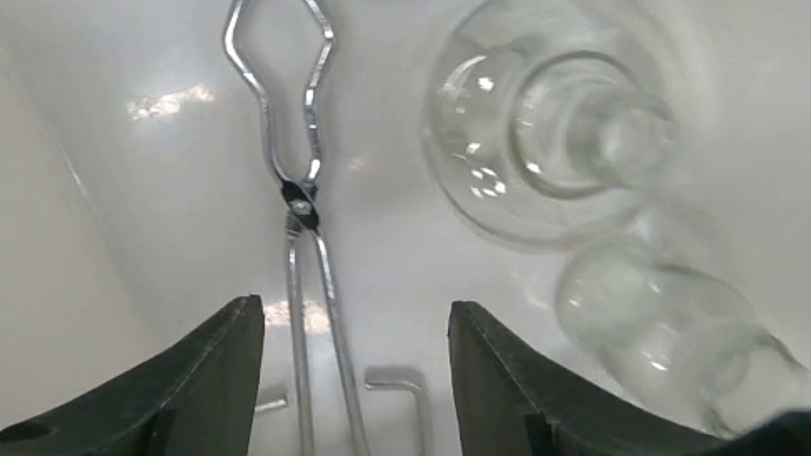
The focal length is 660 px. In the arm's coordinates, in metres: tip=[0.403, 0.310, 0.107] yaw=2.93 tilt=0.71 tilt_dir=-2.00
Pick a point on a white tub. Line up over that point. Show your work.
White tub: at (57, 190)
Where the gripper would land: (314, 242)
Offset right in the image ~ -0.087 m
Offset up in the image ~ 0.020 m
Image right, in the arm's axes = (cos(yaw), sin(yaw)) = (cos(2.93), sin(2.93)) = (-0.978, 0.210)
Image up, in the arm's axes = (-sin(yaw), cos(yaw)) = (-0.210, -0.978)
Move = offset right * image right + offset up * image up = -0.087 * (-0.978, 0.210) + 0.020 * (-0.210, -0.978) = (0.081, -0.038) m
Target = tip + move = (0.403, 0.310) + (0.081, -0.038) = (0.484, 0.272) m
Length of the move = sqrt(0.081**2 + (-0.038)**2) = 0.089 m
Lined up to begin with (within 0.02 m)? 0.089 >= 0.02, so no
